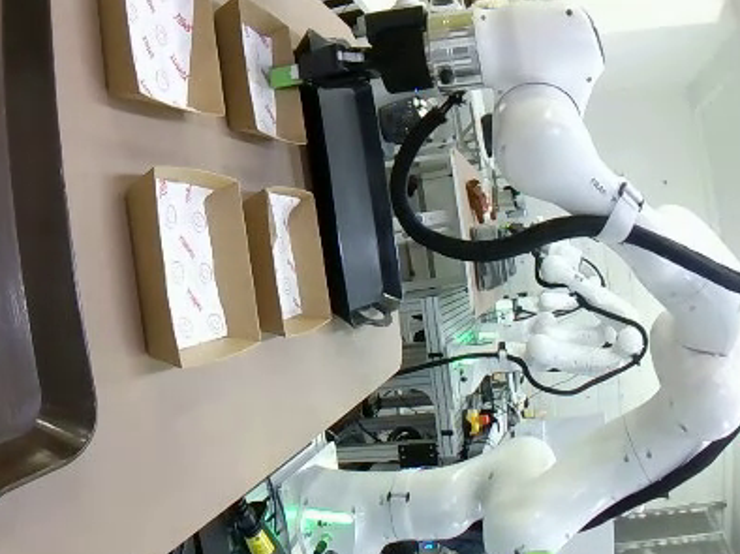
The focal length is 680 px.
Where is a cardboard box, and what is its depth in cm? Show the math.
Pixel: (303, 220)
Opposite edges: (276, 186), (297, 333)
Size in pixels = sqrt((297 - 276)^2 + (333 - 186)^2) = 148 px
Actual size ≈ 15.4 cm
Depth = focal length * actual size / size in pixels = 680 * 15.4 / 148 = 70.8 cm
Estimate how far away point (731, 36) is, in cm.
335.3
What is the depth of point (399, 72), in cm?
65.0
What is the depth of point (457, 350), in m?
2.700
